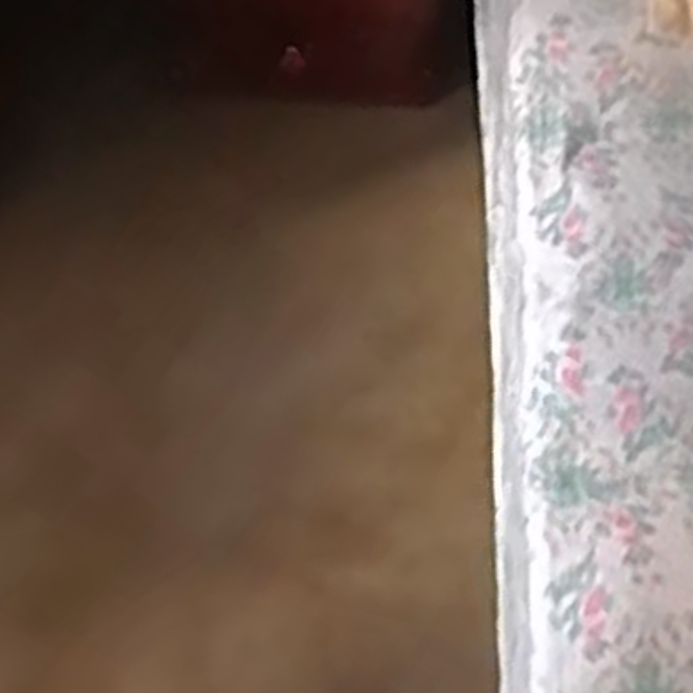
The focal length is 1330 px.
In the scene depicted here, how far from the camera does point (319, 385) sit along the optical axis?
5.019 ft

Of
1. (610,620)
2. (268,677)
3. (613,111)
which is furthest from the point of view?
(268,677)

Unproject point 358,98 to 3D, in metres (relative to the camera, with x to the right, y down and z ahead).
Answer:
(0.015, -0.296, 1.572)

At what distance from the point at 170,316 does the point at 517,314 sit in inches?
24.01

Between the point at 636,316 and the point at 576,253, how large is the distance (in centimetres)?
6.9

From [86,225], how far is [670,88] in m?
0.734

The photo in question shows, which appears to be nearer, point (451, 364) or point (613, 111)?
point (613, 111)

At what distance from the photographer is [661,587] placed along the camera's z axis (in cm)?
91.3

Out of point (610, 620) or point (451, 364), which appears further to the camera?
point (451, 364)

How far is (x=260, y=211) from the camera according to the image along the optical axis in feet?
5.171

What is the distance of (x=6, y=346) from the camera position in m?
1.536

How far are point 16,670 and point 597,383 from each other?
72.9 cm

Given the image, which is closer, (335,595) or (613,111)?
(613,111)

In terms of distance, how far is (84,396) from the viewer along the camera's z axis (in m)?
1.535

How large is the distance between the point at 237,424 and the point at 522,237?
0.554 m

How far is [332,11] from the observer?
59.61 inches

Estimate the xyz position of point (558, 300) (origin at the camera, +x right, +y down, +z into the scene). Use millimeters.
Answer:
(162, -36, 1023)

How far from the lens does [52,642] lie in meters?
1.419

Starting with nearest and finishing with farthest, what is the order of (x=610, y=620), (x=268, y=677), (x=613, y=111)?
(x=610, y=620), (x=613, y=111), (x=268, y=677)

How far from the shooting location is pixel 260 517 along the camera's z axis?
1.488 m

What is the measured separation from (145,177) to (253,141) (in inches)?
5.33

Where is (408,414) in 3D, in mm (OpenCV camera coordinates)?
(69, 74, 1497)

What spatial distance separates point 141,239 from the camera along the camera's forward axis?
156.4 cm
